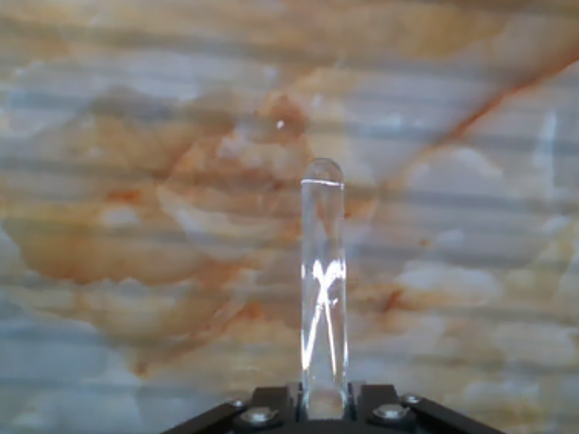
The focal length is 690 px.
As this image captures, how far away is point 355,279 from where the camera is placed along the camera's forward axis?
44.8 cm

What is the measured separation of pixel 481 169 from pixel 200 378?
23.5 centimetres

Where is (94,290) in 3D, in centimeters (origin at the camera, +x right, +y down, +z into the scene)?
(-12.4, 4.7, 45.6)

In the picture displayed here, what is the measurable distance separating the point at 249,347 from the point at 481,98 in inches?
8.73

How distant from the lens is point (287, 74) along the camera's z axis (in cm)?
39.4

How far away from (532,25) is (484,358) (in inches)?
8.82

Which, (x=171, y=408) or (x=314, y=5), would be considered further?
(x=171, y=408)

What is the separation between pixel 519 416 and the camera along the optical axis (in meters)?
0.491

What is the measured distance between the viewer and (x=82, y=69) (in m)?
0.397

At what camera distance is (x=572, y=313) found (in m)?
0.455

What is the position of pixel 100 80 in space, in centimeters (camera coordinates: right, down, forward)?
(-10.6, -7.7, 39.9)

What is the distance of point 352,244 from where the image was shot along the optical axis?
1.435 feet

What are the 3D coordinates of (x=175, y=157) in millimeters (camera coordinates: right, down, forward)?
(-67, -36, 417)

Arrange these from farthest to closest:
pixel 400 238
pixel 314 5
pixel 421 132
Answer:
pixel 400 238 → pixel 421 132 → pixel 314 5

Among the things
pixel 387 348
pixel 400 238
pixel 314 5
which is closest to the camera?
pixel 314 5

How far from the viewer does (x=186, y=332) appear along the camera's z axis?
46.7cm

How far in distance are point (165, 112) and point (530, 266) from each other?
248mm

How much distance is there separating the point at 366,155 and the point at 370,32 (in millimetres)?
72

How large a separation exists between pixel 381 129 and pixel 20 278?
24.5cm

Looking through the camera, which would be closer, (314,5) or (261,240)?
(314,5)

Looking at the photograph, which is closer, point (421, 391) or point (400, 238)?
point (400, 238)

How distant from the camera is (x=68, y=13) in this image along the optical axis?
384 millimetres

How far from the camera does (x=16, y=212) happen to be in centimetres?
43.5
